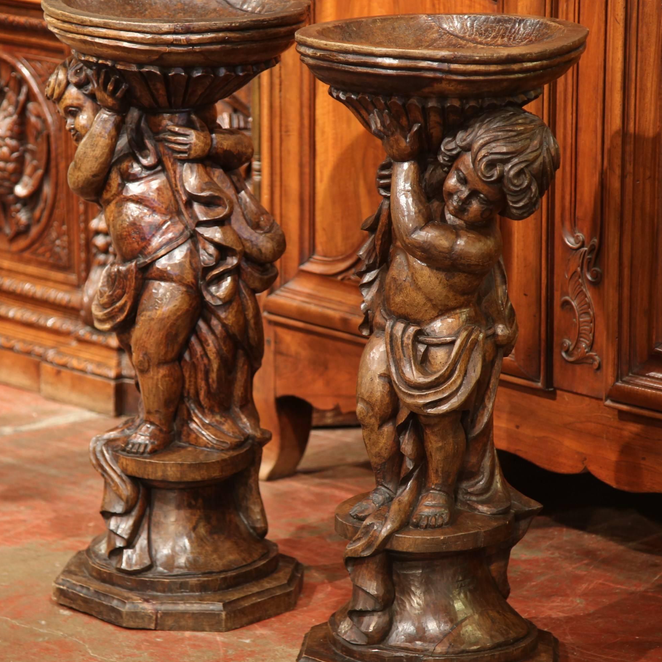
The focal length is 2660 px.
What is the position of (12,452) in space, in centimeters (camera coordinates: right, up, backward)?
(-88, -33, -735)

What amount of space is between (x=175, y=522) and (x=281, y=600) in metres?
0.28

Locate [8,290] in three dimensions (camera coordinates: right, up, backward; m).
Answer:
(-1.04, 0.13, -8.59)

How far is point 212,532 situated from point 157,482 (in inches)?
6.7

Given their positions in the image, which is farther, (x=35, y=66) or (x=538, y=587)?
(x=35, y=66)

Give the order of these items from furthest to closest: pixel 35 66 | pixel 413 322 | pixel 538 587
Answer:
pixel 35 66 → pixel 538 587 → pixel 413 322

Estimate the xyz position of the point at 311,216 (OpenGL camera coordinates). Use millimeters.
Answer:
(-47, 284, -6630)

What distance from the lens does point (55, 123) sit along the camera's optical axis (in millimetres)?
8135

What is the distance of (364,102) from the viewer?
4601mm

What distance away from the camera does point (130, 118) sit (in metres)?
5.37

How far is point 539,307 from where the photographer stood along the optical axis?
5841mm

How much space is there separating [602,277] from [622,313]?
0.33ft

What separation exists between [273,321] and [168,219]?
1490 mm

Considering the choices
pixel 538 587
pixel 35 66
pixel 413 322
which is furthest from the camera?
pixel 35 66

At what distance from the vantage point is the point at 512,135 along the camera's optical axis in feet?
14.8

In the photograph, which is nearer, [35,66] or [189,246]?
[189,246]

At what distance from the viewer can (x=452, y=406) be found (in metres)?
4.72

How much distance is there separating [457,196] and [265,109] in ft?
7.22

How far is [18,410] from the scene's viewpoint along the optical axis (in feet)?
26.3

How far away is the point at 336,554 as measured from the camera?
6127mm

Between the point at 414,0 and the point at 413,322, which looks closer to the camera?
the point at 413,322

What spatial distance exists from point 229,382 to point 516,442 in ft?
2.65

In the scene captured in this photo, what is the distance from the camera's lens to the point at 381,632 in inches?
191
